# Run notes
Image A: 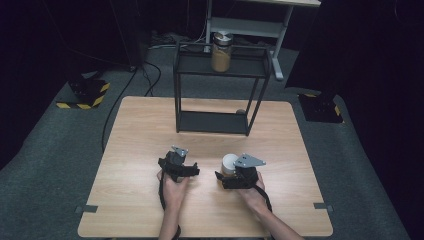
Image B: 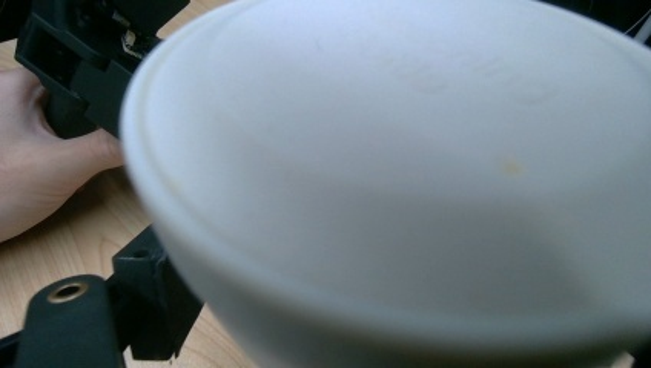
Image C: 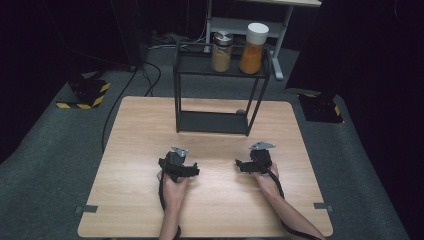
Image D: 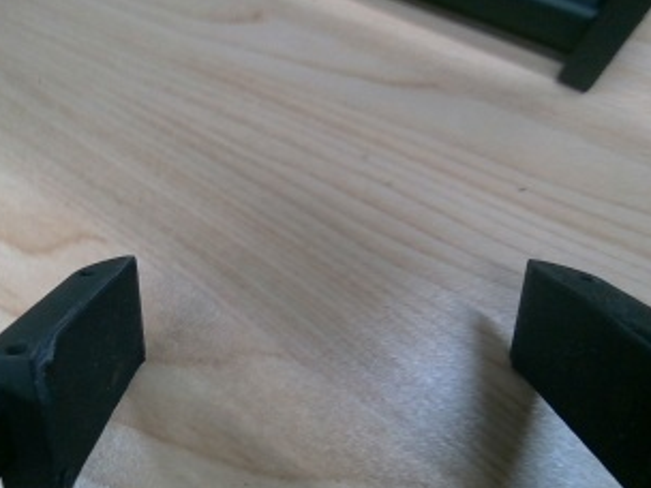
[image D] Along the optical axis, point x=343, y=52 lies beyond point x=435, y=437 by 7 cm.
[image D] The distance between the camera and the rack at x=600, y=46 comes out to 18 cm.
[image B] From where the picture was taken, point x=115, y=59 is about 13 cm away.
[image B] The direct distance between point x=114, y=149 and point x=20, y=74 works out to 6 cm.
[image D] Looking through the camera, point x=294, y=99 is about 18 cm away.
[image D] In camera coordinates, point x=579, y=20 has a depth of 18 cm.
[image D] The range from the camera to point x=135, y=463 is 12 cm.
